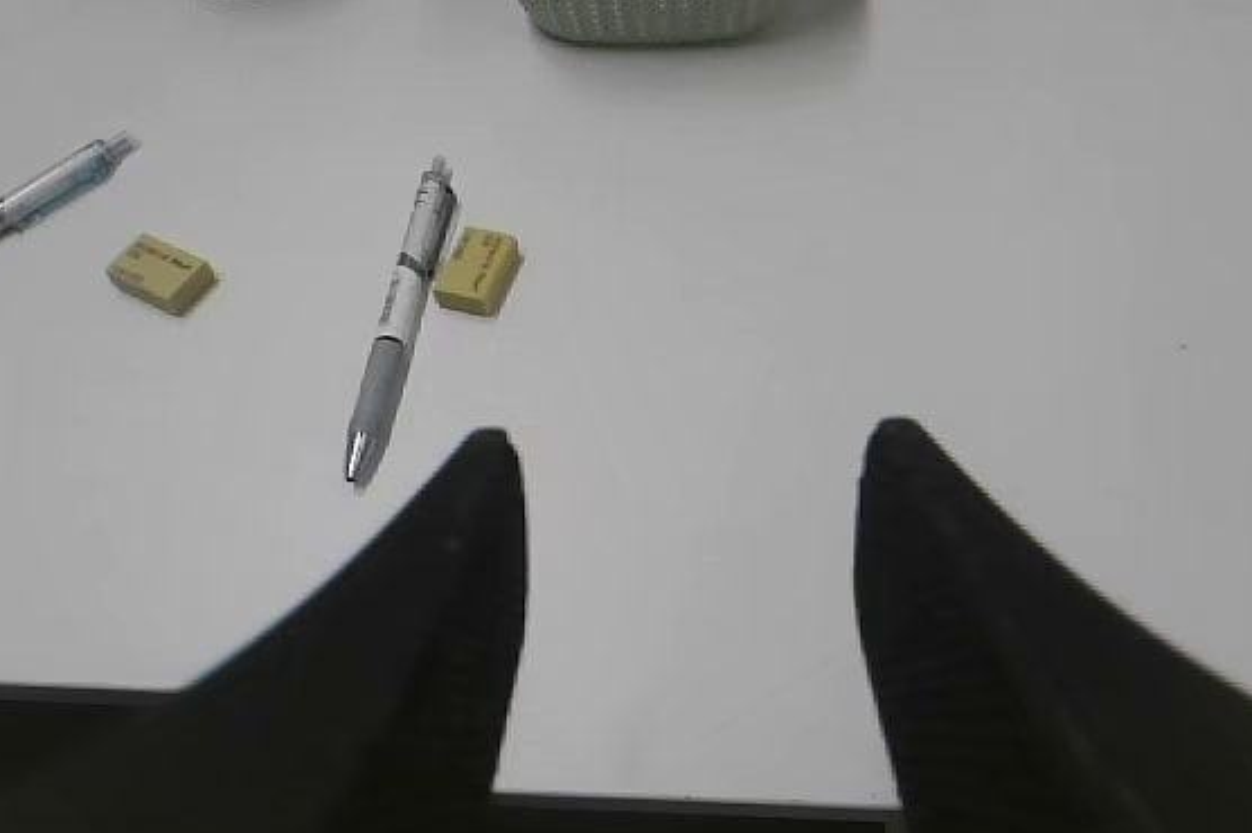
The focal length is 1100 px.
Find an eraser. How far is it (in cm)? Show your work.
Location: (154, 269)
Endpoints: (119, 254), (201, 293)
Span in the image = sqrt((201 - 119)**2 + (293 - 254)**2) = 91 px
Actual span ~ 3.4 cm
Distance = focal length * actual span / span in the image = 1100 * 3.4 / 91 = 41.1 cm
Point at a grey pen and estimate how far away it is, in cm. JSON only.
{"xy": [435, 208], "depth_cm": 43.0}
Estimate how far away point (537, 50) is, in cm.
49.7
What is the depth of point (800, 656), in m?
0.330
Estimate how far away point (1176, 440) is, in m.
0.372
